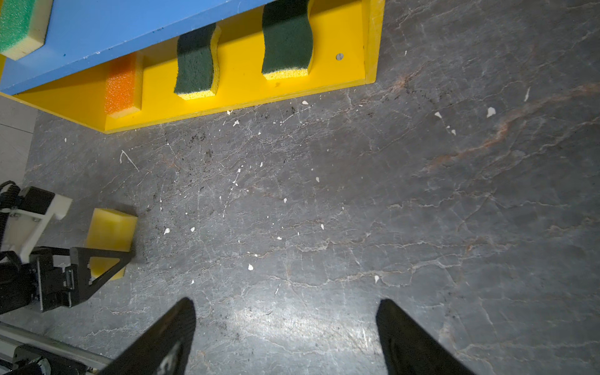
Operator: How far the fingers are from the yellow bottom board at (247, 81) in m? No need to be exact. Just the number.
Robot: 0.31
